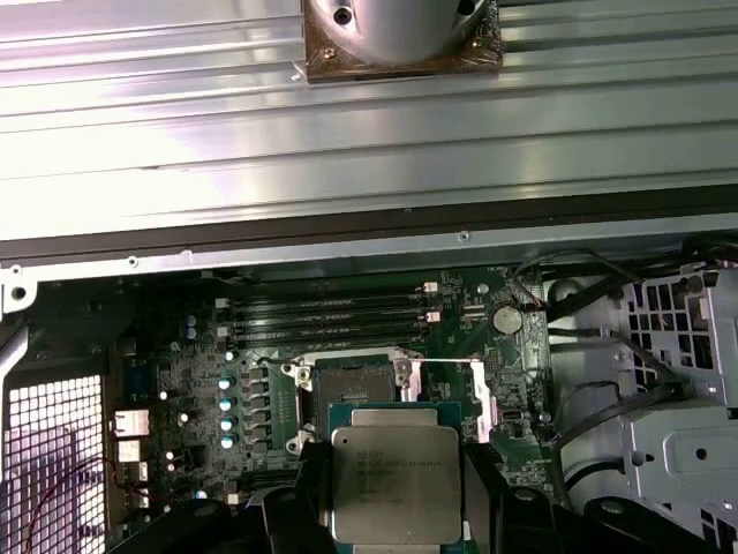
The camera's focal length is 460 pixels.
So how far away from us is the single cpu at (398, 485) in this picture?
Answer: ~15.0 centimeters
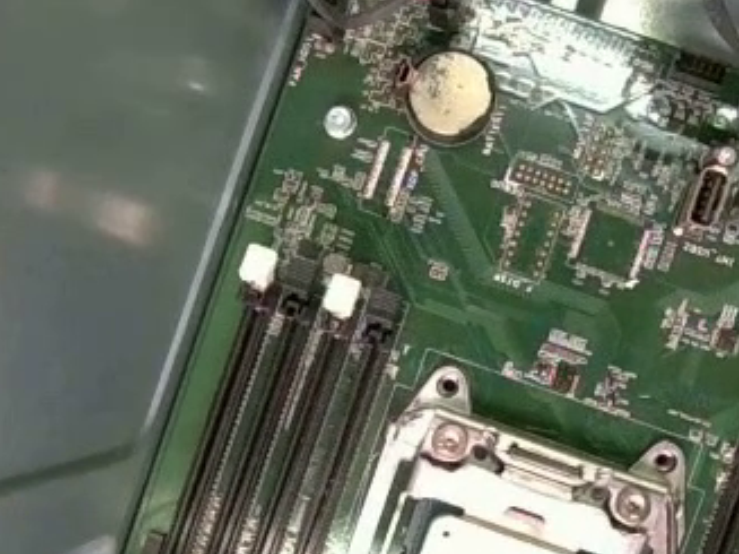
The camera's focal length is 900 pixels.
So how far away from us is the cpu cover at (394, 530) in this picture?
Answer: ~21.4 centimeters
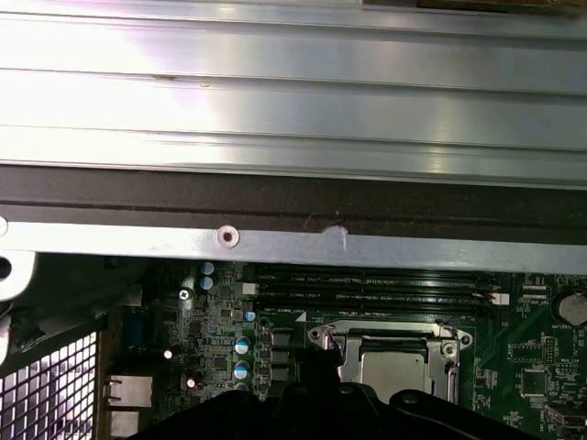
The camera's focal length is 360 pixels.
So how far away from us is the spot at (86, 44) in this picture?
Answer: ~25.1 centimeters
